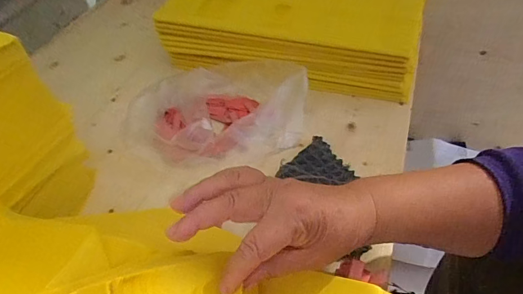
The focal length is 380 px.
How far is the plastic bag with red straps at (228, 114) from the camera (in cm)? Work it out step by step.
Endpoints: (126, 121), (305, 108)
True span ~ 22.8 cm
Apparent span = sqrt((305 - 126)**2 + (121 - 108)**2) = 179 px
Depth = focal length * true span / apparent span = 380 * 22.8 / 179 = 48.4 cm
